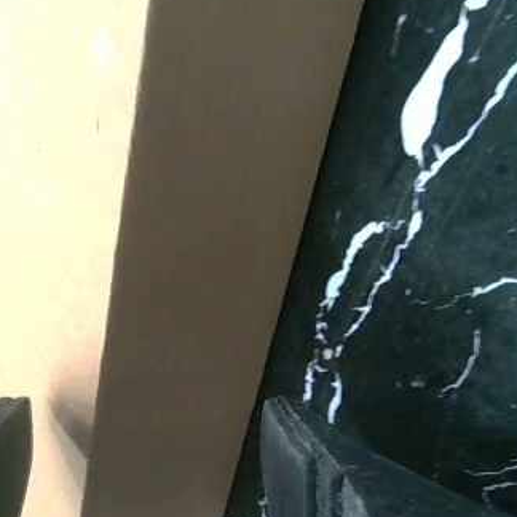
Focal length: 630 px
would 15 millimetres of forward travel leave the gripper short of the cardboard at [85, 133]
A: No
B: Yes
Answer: B
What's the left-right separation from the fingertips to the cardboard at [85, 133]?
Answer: left by 10 millimetres
